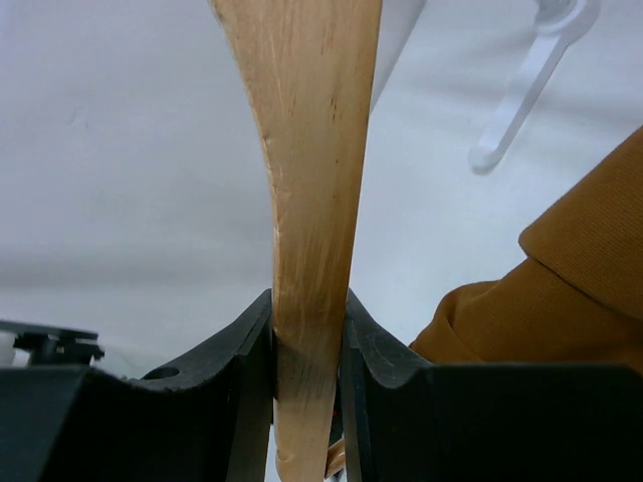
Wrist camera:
Camera-to-point at (491, 270) range in cm?

44.4 cm

Can you tell how far the point at (240, 88) is from the camera in cm?

65.8 cm

From the camera's point of view, which is nearer: the point at (146, 139) or the point at (557, 150)?

the point at (557, 150)

How far apart, point to point, are the point at (240, 88) and the point at (355, 283) in cm?

37.4 cm

